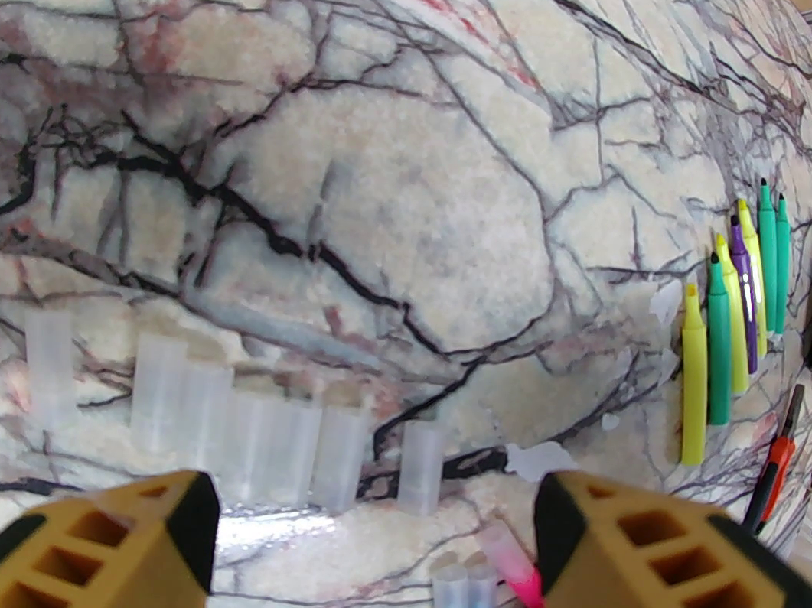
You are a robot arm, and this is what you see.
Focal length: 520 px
* **the pen cap @ (421, 470) forward separation from fingertips along the tool axis:** 6.2 centimetres
* **lateral gap from the gripper to the purple marker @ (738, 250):** right 25.2 centimetres
* **left or right from the jaws to the green pen @ (720, 353):** right
